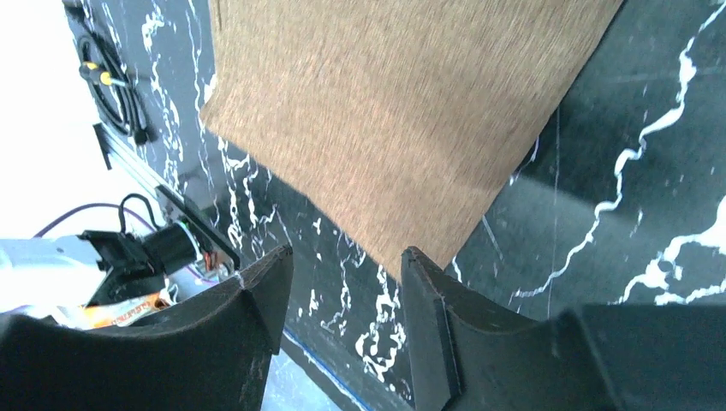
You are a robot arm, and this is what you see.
[INFO] end effector lateral offset to the brown napkin at x=386, y=98: 22 mm right.
[INFO] distance from camera to the brown napkin at x=386, y=98: 202 mm.
